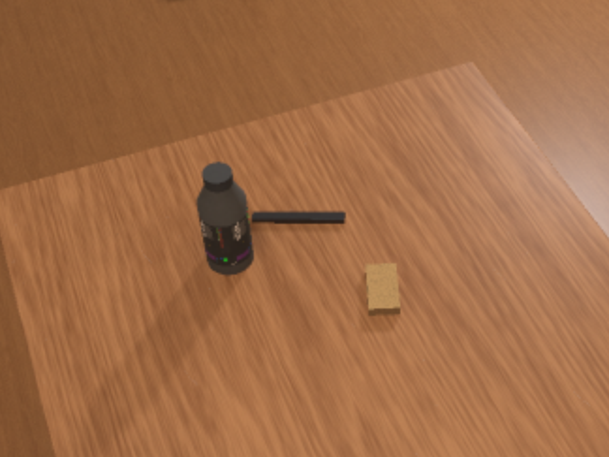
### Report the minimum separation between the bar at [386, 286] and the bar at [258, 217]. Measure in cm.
7.4 centimetres

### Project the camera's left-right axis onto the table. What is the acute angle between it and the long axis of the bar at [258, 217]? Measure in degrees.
3°

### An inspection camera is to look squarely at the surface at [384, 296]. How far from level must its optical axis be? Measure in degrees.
90°

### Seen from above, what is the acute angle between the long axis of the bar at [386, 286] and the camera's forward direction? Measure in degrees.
2°

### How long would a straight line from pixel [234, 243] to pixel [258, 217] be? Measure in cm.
9.0 centimetres

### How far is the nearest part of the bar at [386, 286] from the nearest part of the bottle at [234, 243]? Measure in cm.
12.3 centimetres

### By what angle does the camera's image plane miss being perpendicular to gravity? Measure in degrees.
43°

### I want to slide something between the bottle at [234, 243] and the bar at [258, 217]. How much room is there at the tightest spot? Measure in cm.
2.9 centimetres

